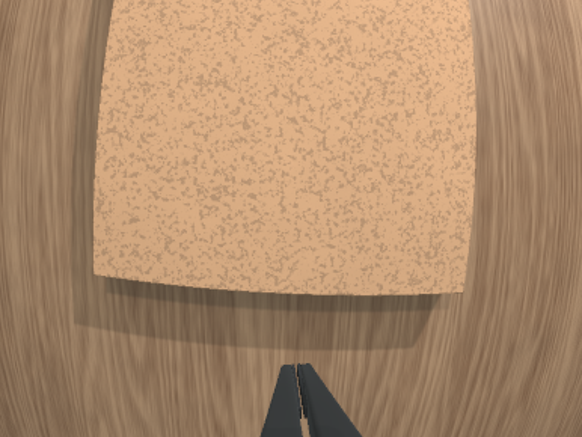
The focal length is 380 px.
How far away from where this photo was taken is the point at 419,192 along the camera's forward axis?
226 millimetres

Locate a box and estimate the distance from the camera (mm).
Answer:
(287, 112), 216 mm

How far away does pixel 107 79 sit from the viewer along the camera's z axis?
0.676 feet

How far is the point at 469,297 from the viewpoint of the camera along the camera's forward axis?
267 millimetres

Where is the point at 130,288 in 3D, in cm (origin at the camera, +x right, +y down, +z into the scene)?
(-11.3, 5.2, 25.1)

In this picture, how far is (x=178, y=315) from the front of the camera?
255 millimetres

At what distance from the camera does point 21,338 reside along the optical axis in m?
0.251

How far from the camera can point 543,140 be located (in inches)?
10.09

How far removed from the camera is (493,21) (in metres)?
0.242

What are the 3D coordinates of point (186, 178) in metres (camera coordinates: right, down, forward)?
(-0.062, -0.023, 0.217)

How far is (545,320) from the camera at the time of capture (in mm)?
276
